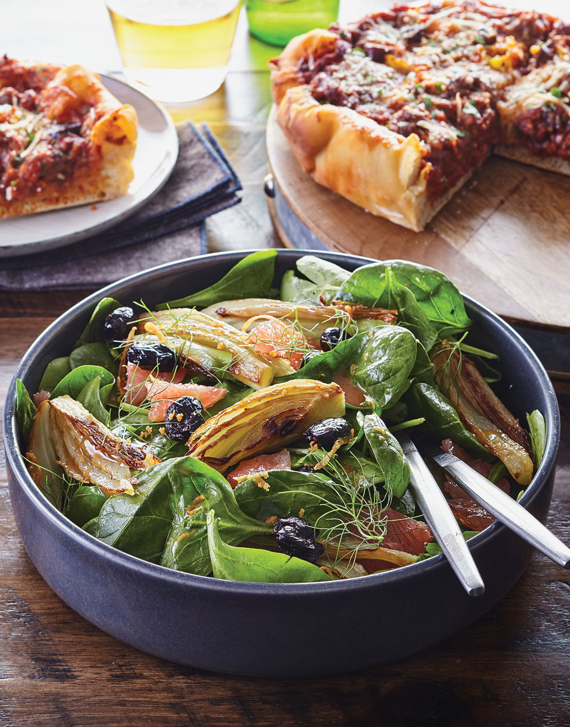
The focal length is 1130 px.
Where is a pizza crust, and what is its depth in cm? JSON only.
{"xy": [358, 159], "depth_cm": 80.8}
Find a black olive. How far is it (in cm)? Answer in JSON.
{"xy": [297, 538], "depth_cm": 47.4}
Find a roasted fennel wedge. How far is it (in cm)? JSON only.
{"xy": [299, 314], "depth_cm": 57.2}
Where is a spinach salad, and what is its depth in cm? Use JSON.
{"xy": [275, 421], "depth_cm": 50.9}
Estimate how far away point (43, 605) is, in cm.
51.9
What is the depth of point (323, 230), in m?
0.790
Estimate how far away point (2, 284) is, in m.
0.750
